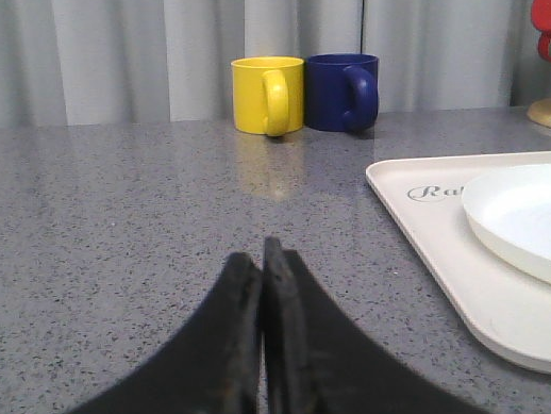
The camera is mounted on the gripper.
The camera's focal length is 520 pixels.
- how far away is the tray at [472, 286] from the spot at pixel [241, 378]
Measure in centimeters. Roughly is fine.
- It's about 26 centimeters.
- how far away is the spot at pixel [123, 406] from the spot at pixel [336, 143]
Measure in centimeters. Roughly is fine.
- It's about 53 centimeters.
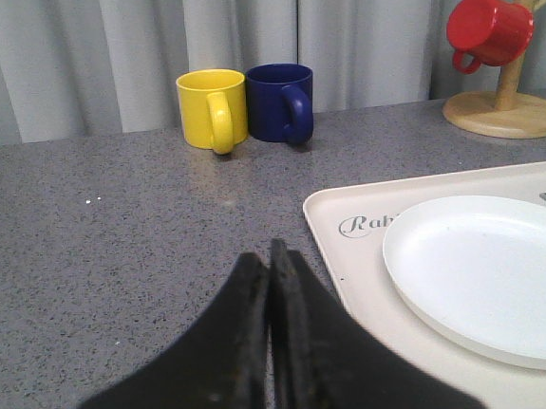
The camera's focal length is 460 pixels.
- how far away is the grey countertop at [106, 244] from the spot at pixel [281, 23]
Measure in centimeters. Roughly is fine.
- It's about 37 centimeters.
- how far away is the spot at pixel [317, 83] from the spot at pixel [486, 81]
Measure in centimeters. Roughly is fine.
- It's about 27 centimeters.
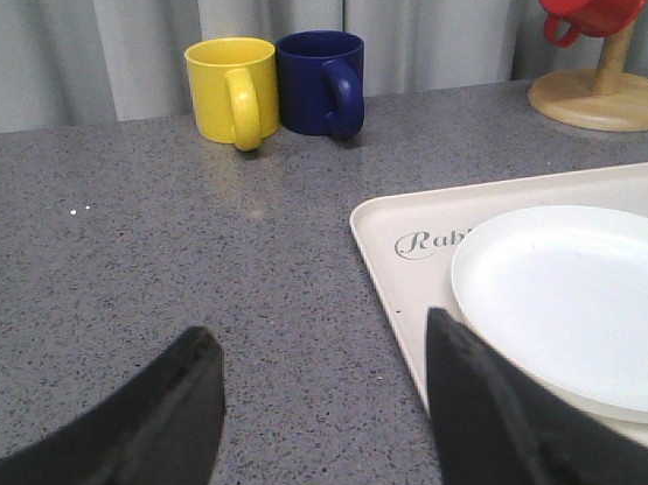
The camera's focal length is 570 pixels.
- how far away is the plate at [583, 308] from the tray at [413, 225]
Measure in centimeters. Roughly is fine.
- It's about 13 centimeters.
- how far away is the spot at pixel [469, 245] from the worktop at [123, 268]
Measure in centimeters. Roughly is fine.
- It's about 25 centimeters.
